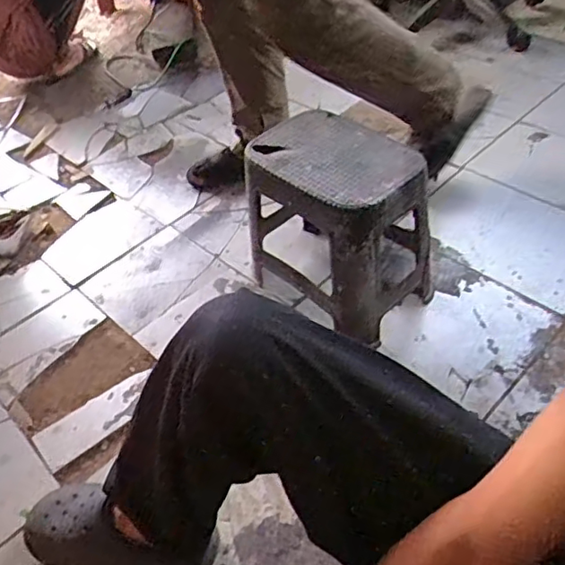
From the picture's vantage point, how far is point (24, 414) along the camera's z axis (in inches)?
40.99

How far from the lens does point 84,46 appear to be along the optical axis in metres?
2.018

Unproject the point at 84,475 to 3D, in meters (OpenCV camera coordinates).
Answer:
(-0.313, 0.306, 0.942)

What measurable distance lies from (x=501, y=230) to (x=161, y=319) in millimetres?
708

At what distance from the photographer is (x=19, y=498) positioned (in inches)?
36.26

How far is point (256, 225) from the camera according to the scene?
1139 mm

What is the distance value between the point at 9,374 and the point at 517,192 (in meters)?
1.106

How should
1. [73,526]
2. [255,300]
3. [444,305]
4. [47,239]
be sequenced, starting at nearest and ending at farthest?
[255,300] < [73,526] < [444,305] < [47,239]

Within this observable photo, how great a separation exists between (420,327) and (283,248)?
33.2cm

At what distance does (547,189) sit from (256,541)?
95.2 centimetres

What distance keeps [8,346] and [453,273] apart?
0.863 meters

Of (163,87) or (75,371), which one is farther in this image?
(163,87)

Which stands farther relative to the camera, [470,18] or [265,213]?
[470,18]

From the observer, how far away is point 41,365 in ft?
3.652

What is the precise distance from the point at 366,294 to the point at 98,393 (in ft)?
1.681

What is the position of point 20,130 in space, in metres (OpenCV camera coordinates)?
(-0.752, -0.436, 1.708)

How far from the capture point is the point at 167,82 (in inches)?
71.30

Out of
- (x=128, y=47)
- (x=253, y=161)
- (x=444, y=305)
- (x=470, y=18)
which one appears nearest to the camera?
(x=253, y=161)

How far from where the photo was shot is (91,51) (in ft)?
6.598

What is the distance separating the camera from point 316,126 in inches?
41.42

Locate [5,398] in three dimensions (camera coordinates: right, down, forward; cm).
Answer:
(-49.6, 20.8, 106.8)

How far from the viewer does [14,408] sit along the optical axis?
105.0cm

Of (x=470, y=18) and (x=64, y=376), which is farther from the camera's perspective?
(x=470, y=18)
